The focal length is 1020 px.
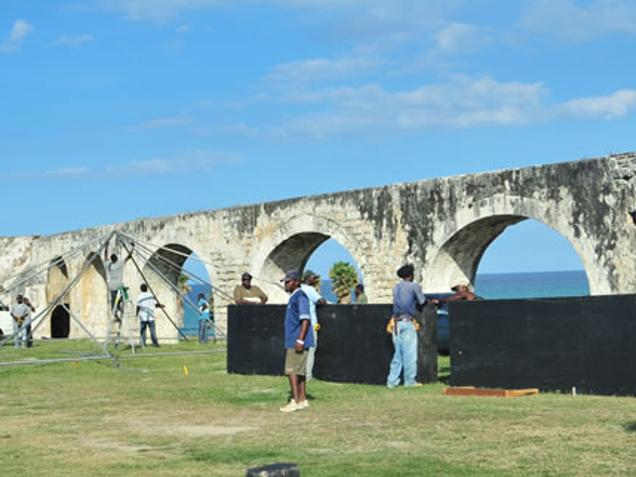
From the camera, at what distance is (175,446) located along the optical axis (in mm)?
7603

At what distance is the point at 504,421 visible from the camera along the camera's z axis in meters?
8.16

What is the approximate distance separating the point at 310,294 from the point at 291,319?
747 millimetres

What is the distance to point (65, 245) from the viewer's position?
29552 millimetres

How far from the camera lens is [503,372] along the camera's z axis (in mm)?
10521

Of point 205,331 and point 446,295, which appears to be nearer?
point 446,295

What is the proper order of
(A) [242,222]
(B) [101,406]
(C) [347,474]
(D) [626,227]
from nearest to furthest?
(C) [347,474] → (B) [101,406] → (D) [626,227] → (A) [242,222]

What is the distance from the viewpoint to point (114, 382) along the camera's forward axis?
13.3 meters

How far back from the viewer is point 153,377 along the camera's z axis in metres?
14.0

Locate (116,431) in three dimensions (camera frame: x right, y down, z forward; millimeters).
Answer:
(-1674, 1610, 8558)

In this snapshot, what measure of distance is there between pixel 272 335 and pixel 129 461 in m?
6.22

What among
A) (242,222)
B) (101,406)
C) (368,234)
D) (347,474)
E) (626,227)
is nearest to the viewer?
(347,474)

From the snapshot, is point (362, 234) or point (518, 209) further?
point (362, 234)

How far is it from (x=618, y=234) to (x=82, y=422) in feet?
27.5

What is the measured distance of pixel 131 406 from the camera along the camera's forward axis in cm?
1045

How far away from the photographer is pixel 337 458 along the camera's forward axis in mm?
6752

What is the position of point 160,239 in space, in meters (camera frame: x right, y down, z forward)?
(-3.89, 0.02, 25.48)

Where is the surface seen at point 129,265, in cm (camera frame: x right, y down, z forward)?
(-494, 72, 2701)

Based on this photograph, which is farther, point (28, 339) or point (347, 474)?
point (28, 339)

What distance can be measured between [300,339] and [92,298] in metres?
20.5

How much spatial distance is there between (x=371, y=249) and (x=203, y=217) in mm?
6309

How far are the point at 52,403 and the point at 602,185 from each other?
322 inches

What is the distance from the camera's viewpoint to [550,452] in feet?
21.6
